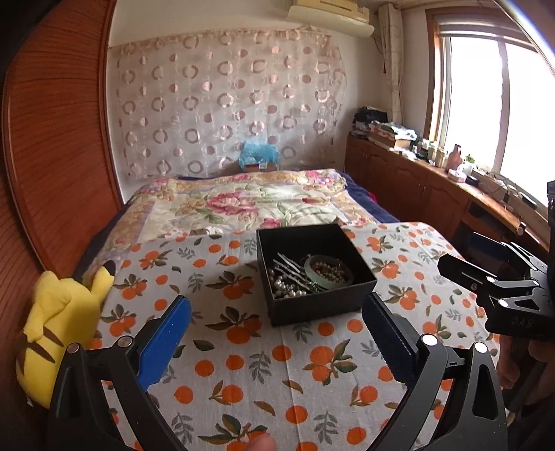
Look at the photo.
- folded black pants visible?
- No
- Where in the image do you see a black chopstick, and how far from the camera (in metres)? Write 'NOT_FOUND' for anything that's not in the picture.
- NOT_FOUND
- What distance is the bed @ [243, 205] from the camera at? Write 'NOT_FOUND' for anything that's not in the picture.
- 1.08m
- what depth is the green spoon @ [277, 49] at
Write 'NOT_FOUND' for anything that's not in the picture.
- NOT_FOUND
